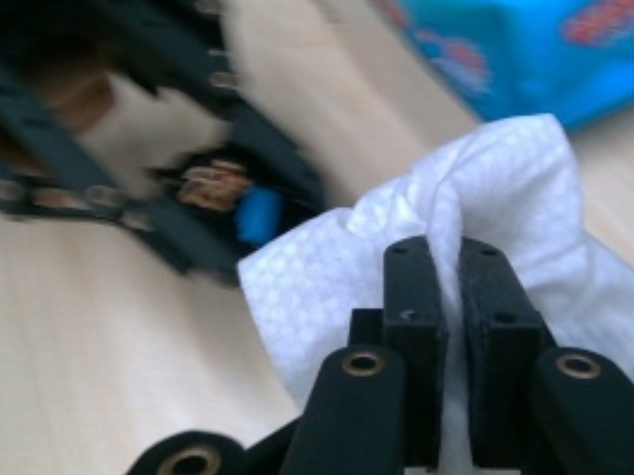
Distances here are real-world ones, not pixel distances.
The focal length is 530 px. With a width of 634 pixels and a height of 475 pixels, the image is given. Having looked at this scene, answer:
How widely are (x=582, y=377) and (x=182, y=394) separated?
0.511ft

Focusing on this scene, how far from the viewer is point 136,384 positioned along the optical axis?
196 millimetres

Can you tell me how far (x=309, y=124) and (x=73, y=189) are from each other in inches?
5.10

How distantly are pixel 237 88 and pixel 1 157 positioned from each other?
0.208 ft

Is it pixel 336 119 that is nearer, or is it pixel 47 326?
pixel 47 326

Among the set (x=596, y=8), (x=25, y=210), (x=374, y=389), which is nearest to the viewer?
(x=374, y=389)

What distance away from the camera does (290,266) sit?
109 mm

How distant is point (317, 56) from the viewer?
275 millimetres

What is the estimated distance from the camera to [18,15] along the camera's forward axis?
148 millimetres

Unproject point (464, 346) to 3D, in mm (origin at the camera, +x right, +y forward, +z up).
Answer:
(24, 84, -18)

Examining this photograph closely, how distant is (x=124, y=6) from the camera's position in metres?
0.15

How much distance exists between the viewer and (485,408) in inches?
2.82

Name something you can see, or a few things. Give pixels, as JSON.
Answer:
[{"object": "wipe", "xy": [517, 179]}]

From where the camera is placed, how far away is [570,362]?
0.07 m

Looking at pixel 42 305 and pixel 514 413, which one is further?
pixel 42 305

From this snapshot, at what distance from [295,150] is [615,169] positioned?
0.436ft

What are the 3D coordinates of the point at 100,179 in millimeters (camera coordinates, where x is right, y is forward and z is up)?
(-55, 143, 15)

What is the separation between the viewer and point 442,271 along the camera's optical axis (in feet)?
0.31
